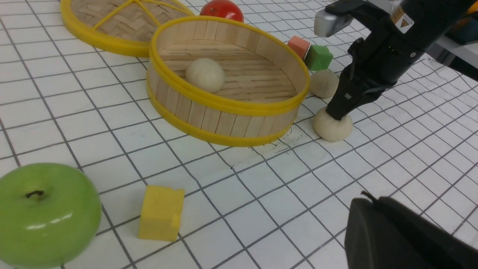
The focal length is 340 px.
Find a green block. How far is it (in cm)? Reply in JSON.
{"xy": [319, 56], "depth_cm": 61.8}
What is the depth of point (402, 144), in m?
0.537
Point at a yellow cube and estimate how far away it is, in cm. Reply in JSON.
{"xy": [160, 219], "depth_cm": 28.8}
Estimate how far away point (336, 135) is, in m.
0.471
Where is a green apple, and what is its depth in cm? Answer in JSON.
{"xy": [50, 204], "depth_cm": 23.5}
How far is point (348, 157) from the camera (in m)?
0.475
